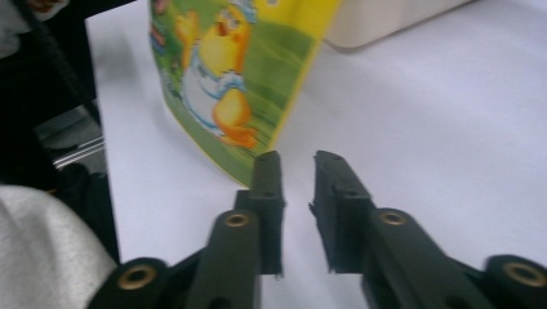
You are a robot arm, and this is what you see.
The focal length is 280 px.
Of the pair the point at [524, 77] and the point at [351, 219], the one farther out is the point at [524, 77].
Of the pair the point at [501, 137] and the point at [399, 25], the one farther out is the point at [399, 25].
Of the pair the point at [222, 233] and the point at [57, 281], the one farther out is the point at [57, 281].
